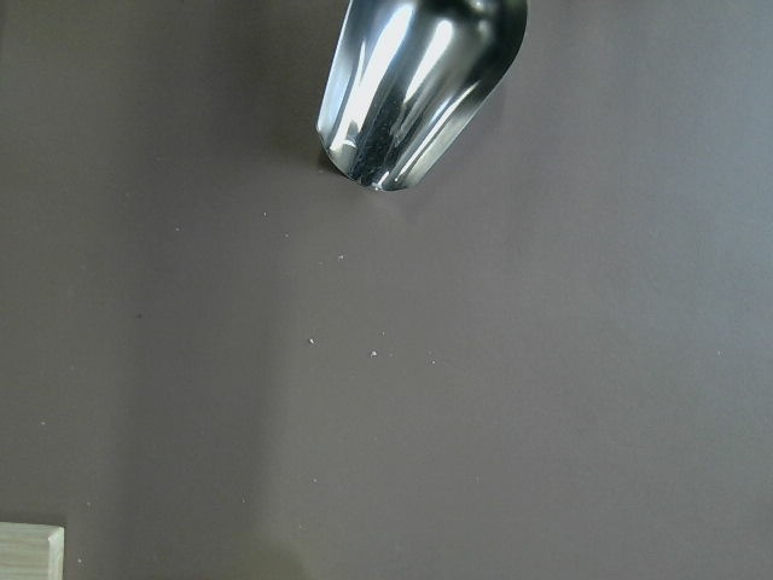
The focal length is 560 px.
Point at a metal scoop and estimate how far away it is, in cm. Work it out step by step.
Position in the image: (417, 63)
Edge pixels: (332, 64), (482, 102)
Apparent span = sqrt((482 - 332)**2 + (102 - 64)**2) = 155 px
Actual span ~ 9.0 cm
Depth = focal length * actual span / apparent span = 560 * 9.0 / 155 = 32.5 cm
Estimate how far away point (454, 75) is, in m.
0.328
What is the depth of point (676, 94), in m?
0.357
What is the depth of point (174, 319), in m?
0.349
